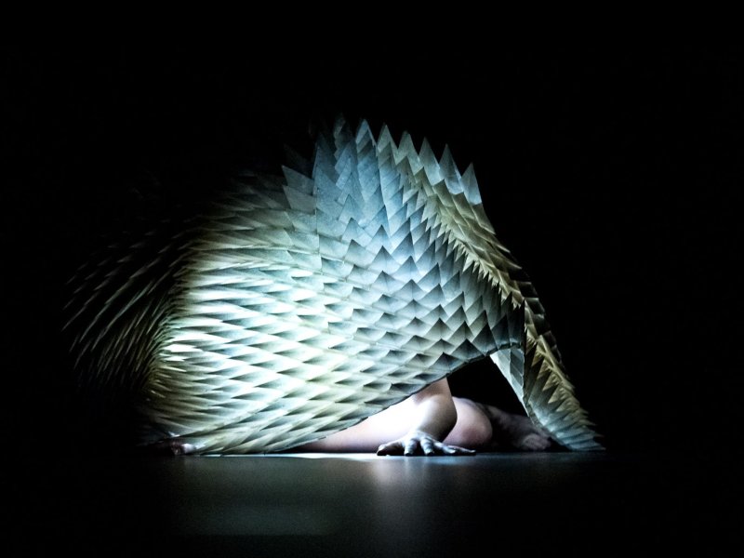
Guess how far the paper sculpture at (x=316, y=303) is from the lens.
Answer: 231.0 centimetres.
